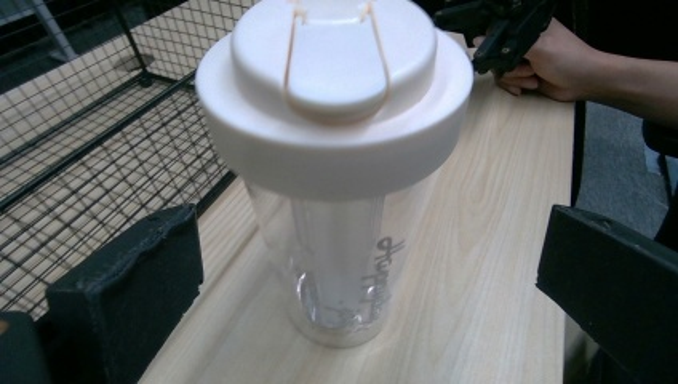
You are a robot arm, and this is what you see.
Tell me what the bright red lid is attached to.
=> The lid is white rather than red, and it is on a clear cup.
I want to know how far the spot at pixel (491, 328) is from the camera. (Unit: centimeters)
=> 21.5
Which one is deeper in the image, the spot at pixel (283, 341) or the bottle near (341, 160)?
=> spot at pixel (283, 341)
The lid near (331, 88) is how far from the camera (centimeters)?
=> 8.2
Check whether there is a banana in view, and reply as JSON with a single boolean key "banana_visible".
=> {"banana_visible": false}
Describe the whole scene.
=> A clear tumbler with a white lid and dark lettering on its side stands on a light wood-grain surface, between two dark gripper jaws. A black wire mesh basket is on the left. At the upper right, a person's hand and forearm are visible next to a black device.
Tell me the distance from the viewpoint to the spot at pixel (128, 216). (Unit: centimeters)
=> 27.6
